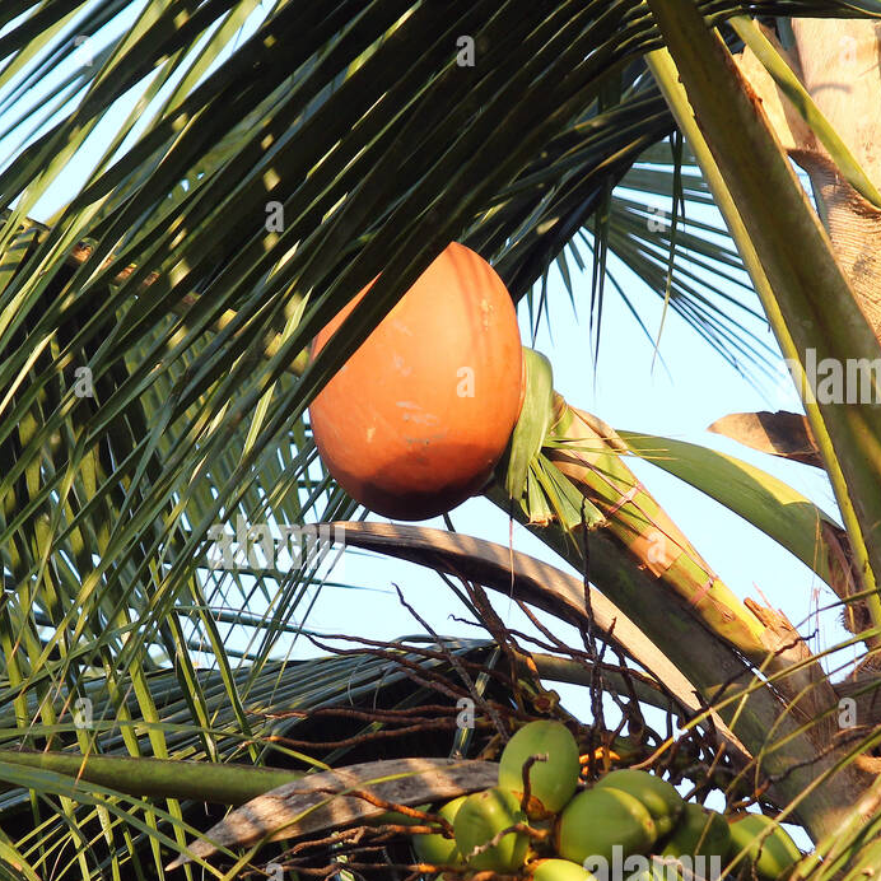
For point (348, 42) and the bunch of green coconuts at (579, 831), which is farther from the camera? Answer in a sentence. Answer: Ranking point (348, 42) and the bunch of green coconuts at (579, 831) by depth, the farther comes out as the bunch of green coconuts at (579, 831).
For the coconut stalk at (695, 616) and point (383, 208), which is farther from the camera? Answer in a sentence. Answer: Ranking the coconut stalk at (695, 616) and point (383, 208) by depth, the farther comes out as the coconut stalk at (695, 616).
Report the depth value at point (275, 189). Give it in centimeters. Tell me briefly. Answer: The camera sees point (275, 189) at a depth of 219.6 cm.
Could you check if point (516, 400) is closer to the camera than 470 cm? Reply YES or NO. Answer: YES
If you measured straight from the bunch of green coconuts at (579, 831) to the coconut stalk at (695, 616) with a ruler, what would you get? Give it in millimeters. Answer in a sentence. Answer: The distance from the bunch of green coconuts at (579, 831) to the coconut stalk at (695, 616) is 376 mm.
